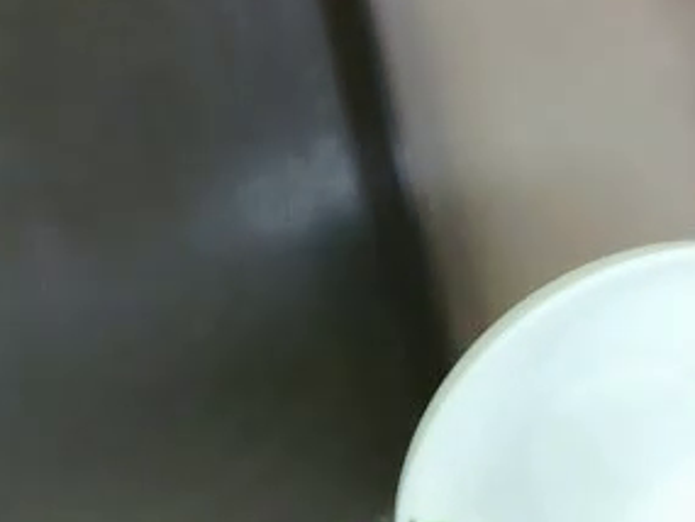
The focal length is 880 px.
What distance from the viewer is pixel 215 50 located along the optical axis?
315 millimetres

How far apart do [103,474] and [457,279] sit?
15.8 centimetres

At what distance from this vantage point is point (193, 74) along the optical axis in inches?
12.42

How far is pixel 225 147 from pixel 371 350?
94mm

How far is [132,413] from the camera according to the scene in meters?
0.328

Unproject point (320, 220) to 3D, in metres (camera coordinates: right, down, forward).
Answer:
(-0.010, -0.015, 0.328)

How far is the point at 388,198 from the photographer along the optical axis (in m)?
0.329

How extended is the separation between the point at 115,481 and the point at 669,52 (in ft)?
0.918

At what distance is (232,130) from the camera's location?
0.320 metres

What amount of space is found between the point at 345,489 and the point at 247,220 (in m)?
0.113

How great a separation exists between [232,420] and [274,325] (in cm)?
4.0

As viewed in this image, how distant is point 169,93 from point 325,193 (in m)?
0.068

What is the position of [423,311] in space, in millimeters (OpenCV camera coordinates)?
(29, 19, 335)

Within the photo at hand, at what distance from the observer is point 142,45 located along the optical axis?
12.25 inches

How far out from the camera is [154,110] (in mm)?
315

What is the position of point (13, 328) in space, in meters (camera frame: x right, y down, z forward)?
(-0.126, 0.026, 0.318)

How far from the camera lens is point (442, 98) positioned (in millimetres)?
330

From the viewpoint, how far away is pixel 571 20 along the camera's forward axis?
33.2 centimetres
